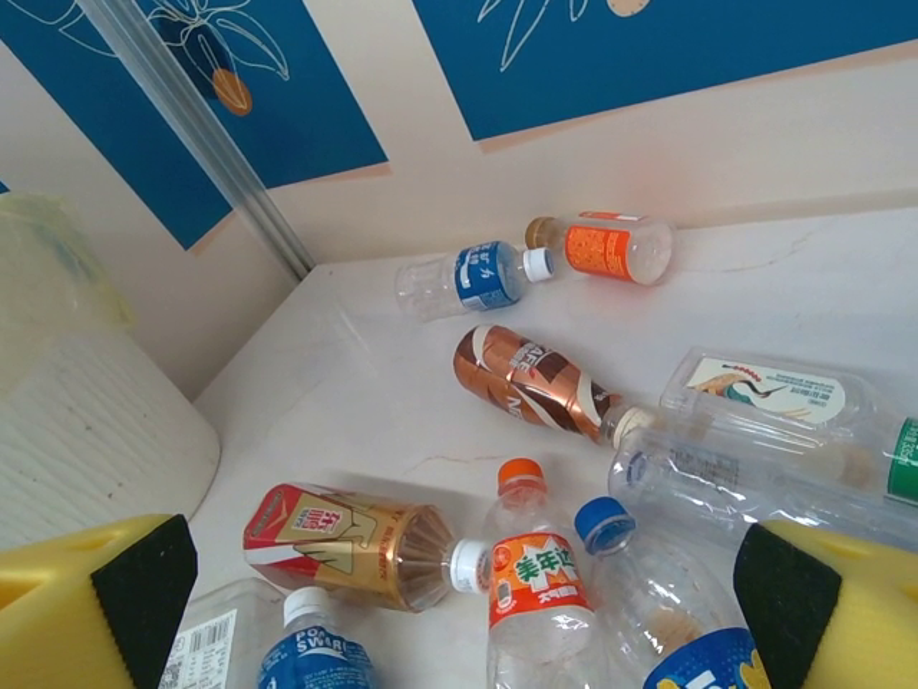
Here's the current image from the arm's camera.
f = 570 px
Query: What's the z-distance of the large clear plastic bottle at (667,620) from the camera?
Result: approx. 246 mm
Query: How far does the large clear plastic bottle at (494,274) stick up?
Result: approx. 61 mm
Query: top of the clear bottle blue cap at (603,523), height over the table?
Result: approx. 47 mm
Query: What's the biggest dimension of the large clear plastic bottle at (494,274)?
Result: approx. 165 mm
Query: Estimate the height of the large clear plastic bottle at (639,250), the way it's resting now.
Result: approx. 62 mm
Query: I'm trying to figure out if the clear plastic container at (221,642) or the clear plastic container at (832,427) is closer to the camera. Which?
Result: the clear plastic container at (832,427)
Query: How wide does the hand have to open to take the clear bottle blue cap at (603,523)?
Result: approx. 29 mm
